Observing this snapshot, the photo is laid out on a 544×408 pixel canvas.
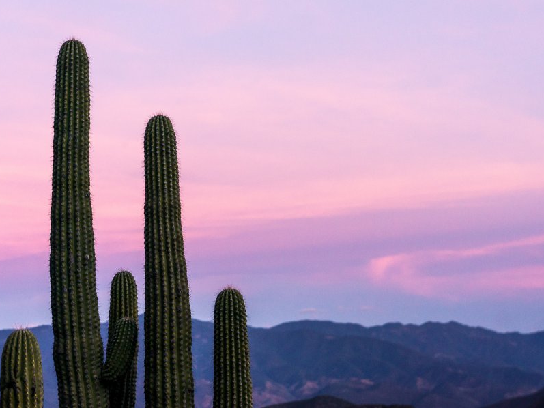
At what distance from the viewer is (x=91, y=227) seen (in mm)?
14051

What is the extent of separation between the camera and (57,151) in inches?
557

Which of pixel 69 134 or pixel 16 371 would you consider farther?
pixel 69 134

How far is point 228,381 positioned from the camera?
14.0 m

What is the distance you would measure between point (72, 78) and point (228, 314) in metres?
4.98

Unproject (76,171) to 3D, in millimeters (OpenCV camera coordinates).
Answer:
(-3358, -556, 13966)

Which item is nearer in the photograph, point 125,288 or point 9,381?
point 9,381

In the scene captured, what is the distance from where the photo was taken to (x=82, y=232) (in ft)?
45.3

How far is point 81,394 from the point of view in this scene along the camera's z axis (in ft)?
44.6

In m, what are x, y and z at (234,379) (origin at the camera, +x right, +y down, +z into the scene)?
(-0.64, 3.01, 13.97)

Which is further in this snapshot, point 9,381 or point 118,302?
point 118,302

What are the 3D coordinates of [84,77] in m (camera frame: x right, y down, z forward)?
(-3.33, -2.25, 14.51)

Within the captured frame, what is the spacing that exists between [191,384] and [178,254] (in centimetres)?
224

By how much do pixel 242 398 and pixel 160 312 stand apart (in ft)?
6.73

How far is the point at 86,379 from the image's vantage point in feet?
44.9

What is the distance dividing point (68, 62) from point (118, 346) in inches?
200

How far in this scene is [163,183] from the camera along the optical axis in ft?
46.1

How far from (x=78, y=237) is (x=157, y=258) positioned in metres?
1.36

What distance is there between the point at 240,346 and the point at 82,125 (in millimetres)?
4731

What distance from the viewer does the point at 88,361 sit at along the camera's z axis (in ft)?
44.9

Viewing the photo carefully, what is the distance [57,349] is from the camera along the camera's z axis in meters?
13.7
